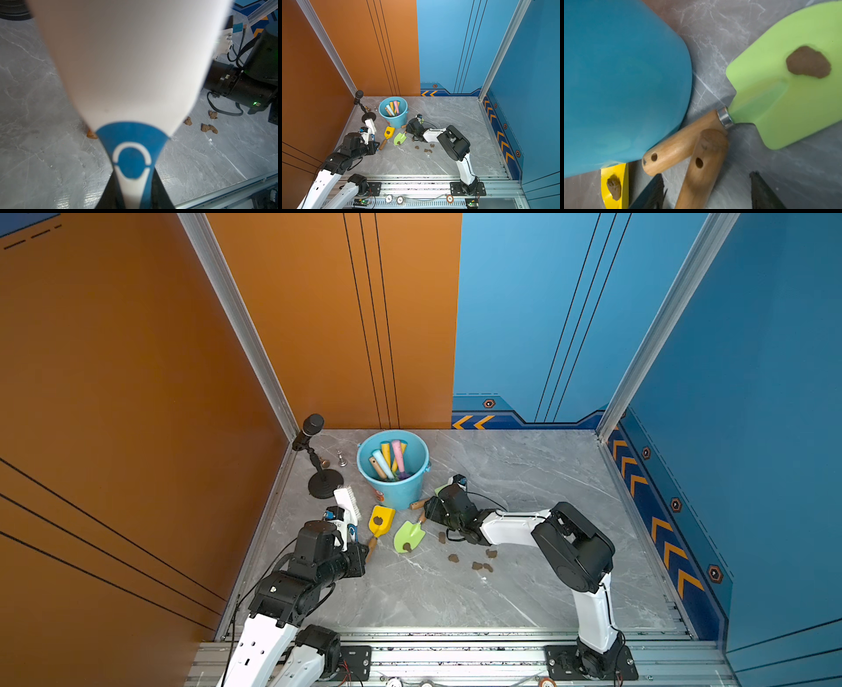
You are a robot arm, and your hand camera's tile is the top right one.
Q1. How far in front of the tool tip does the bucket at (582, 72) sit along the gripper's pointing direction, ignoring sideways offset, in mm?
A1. 10 millimeters

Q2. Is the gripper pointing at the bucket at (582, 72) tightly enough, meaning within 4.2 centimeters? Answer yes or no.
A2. no

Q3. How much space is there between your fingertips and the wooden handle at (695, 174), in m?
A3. 0.010 meters

